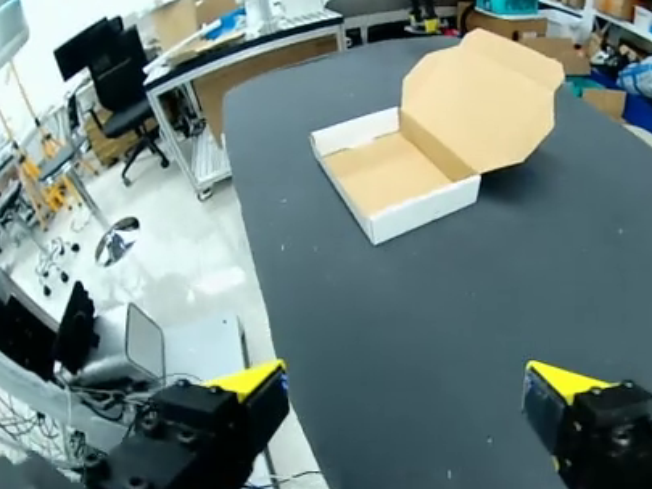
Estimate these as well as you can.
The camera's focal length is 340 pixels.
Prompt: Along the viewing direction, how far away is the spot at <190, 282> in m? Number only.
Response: 1.47

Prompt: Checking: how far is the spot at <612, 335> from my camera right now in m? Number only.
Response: 0.23

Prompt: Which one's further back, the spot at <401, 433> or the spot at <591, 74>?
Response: spot at <591, 74>

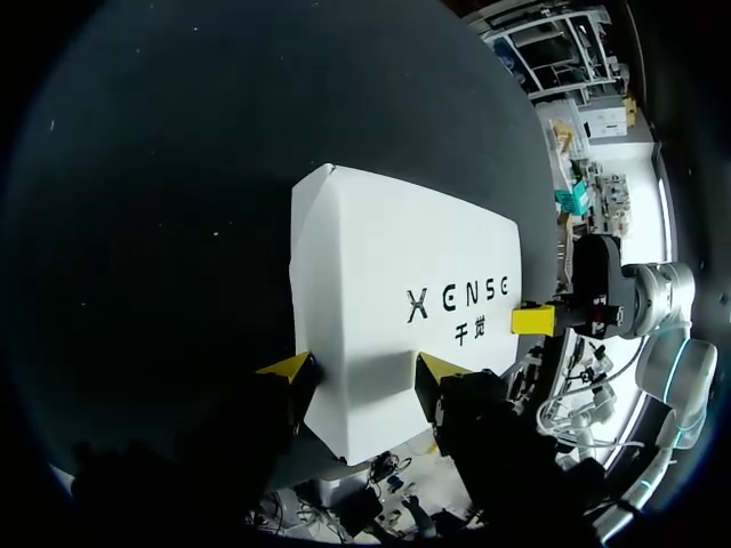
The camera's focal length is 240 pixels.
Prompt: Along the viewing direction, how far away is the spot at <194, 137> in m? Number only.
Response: 0.09

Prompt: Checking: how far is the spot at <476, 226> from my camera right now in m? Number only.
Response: 0.15

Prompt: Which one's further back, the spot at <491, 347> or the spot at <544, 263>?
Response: spot at <544, 263>

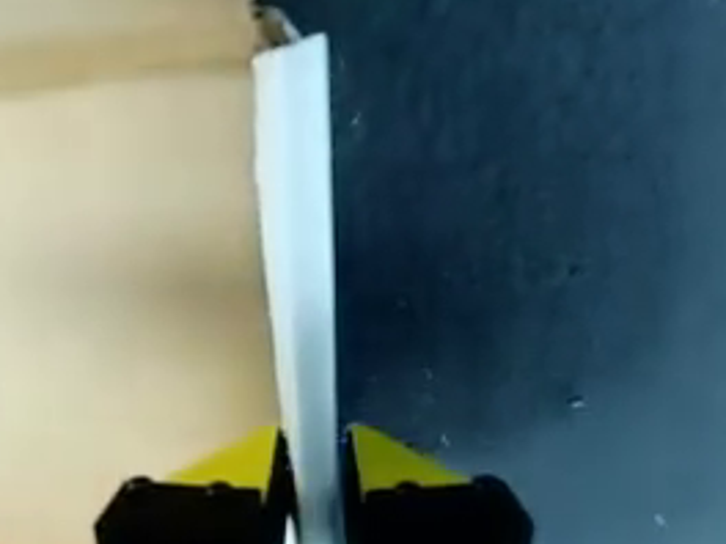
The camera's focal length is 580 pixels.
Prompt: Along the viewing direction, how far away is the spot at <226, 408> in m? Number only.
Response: 0.11

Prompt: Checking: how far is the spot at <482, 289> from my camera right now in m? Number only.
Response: 0.11

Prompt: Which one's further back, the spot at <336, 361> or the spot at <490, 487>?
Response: spot at <336, 361>

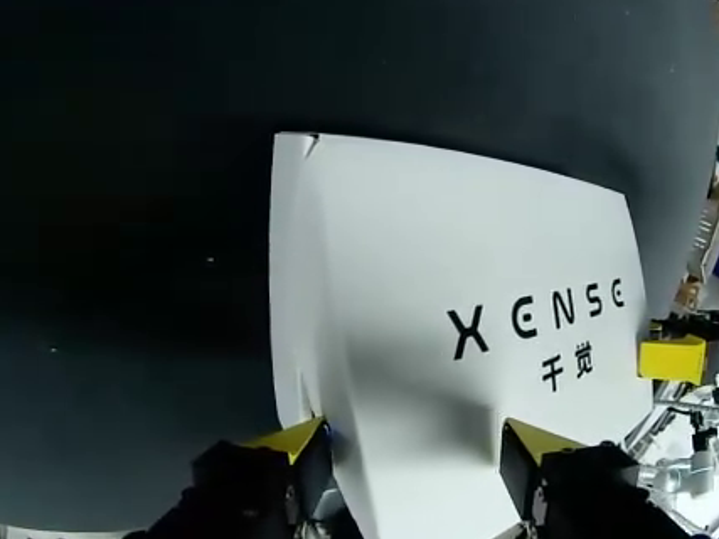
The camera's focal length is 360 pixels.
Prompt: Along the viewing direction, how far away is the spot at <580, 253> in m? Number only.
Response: 0.16

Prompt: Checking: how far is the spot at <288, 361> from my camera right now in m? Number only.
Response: 0.15

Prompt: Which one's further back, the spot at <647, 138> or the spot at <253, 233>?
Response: spot at <647, 138>

